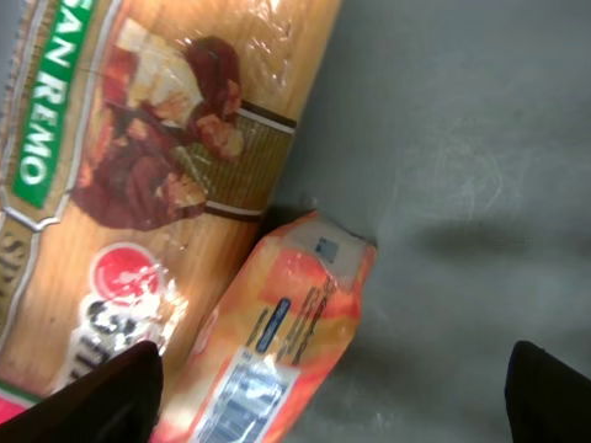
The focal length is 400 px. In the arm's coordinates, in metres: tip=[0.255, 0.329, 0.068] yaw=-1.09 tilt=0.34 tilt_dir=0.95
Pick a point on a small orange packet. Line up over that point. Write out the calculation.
Small orange packet: pixel (278, 331)
Going straight down, the gripper lands at: (326, 358)
Error right in the picture ≈ -0.012 m
Error up in the picture ≈ 0.007 m
Picture right, in the arm's axes = (cos(yaw), sin(yaw)) = (cos(-1.09), sin(-1.09)) = (0.462, -0.887)
Picture up, in the arm's axes = (-sin(yaw), cos(yaw)) = (0.887, 0.462)
Move = error right × picture right + error up × picture up = -0.012 × (0.462, -0.887) + 0.007 × (0.887, 0.462) = (0.001, 0.014) m
Goal = tip + move = (0.255, 0.329) + (0.001, 0.014) = (0.256, 0.343) m
Length of the move = √(0.001² + 0.014²) = 0.014 m
Lined up before the move (within 0.02 m)? 0.014 < 0.02, so yes
